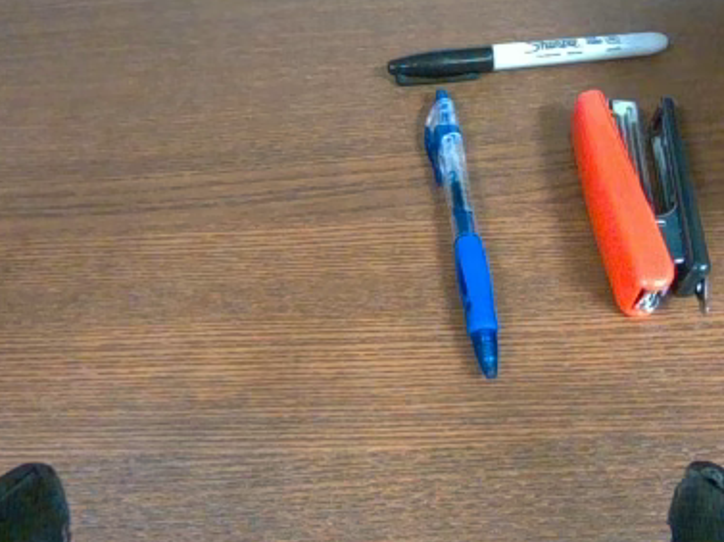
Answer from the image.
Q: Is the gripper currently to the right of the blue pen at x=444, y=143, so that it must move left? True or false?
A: False
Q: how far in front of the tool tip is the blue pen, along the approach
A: 19.7 centimetres
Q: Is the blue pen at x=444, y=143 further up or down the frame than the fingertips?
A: Up
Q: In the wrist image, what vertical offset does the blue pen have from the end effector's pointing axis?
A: 0.3 centimetres up
